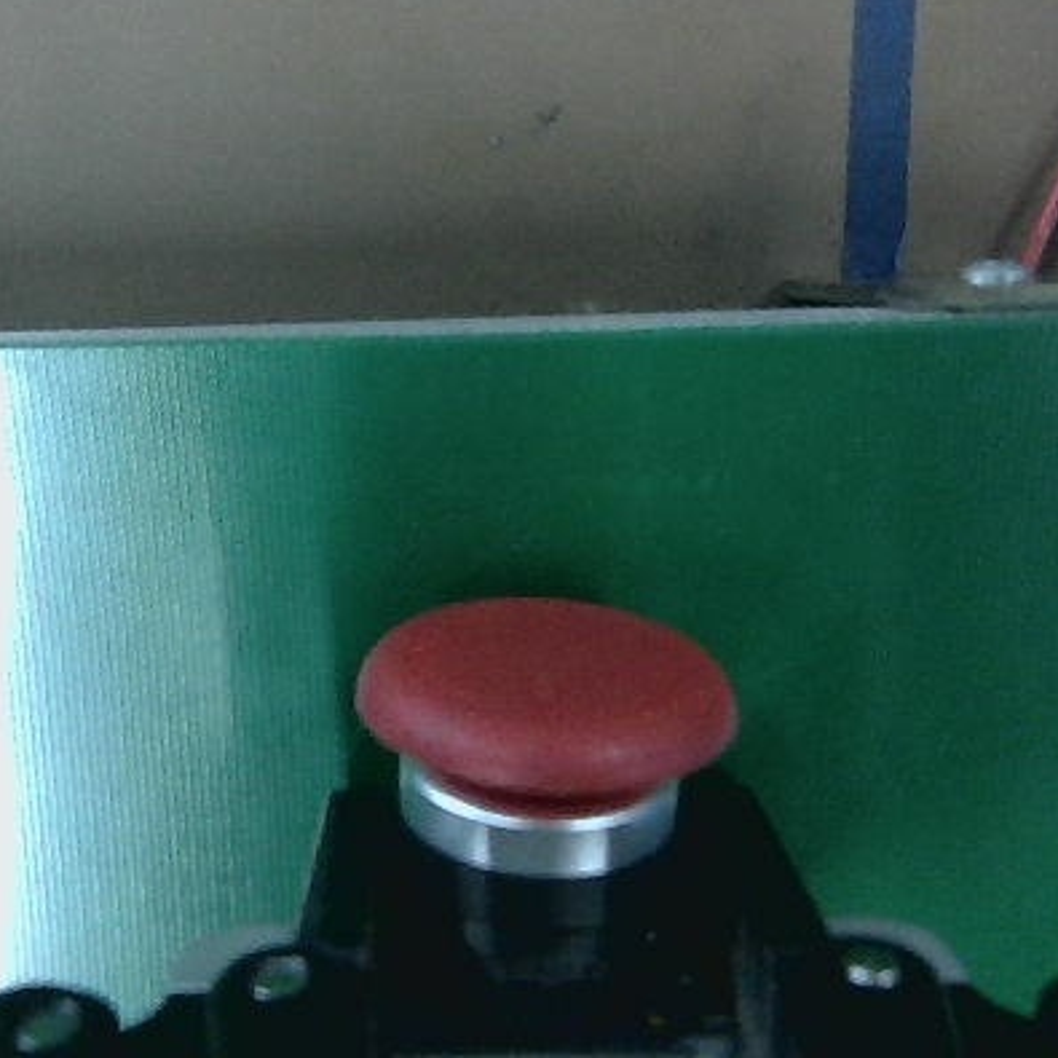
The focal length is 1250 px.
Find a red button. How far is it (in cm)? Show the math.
Pixel: (545, 708)
Edge pixels: (356, 692), (736, 722)
Apparent size = √((736 - 356)² + (722 - 692)²) = 381 px
Real size ≈ 4.2 cm
Depth = focal length × real size / apparent size = 1250 × 4.2 / 381 = 13.8 cm
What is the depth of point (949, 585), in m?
0.150
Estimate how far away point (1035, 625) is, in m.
0.151
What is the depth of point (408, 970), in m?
0.115
